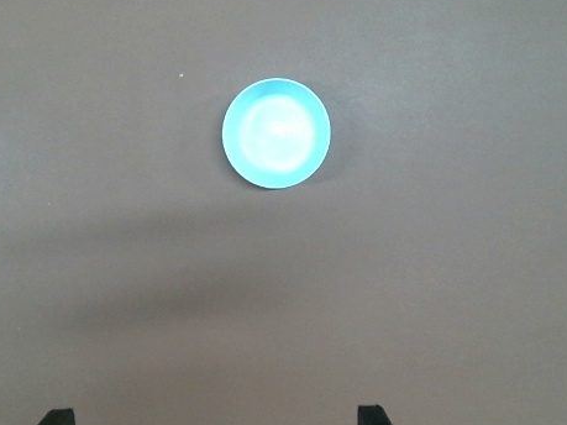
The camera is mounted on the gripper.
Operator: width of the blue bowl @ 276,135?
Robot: 126 millimeters.
